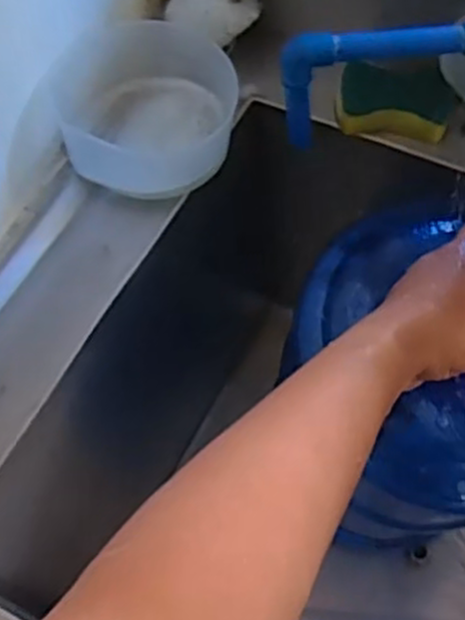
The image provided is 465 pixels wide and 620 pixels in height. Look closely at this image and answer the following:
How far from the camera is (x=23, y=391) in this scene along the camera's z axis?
567 mm

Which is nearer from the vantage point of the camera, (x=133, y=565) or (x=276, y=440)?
(x=133, y=565)

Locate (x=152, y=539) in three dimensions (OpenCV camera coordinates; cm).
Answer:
(-2.9, 8.3, 28.0)

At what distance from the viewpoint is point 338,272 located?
0.569 m

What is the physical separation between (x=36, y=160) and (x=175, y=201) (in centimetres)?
11.8

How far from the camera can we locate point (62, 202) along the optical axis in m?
0.643

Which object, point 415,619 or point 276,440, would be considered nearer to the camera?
point 276,440

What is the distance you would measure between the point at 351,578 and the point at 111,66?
62.6 cm

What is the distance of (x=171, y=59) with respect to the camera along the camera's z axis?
2.269 ft

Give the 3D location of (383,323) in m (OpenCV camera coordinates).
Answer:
(0.081, 0.007, 0.395)

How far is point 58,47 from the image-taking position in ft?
1.960

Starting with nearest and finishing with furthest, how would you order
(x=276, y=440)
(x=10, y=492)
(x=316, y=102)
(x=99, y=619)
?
(x=99, y=619), (x=276, y=440), (x=10, y=492), (x=316, y=102)

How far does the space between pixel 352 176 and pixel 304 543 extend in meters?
0.577

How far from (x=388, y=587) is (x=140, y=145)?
22.72 inches

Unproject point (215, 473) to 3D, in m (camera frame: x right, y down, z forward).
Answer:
(-0.007, 0.066, 0.306)

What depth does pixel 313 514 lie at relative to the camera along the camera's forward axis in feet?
1.025

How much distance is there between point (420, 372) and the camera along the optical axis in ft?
1.322

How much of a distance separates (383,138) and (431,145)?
4.2cm

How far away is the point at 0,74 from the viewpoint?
560mm

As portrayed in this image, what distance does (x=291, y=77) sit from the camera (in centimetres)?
57.4

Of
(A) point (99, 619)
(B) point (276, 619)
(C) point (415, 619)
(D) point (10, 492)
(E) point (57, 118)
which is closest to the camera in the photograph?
(A) point (99, 619)

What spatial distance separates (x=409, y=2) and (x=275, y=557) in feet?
1.698

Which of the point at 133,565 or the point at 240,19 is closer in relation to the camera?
the point at 133,565
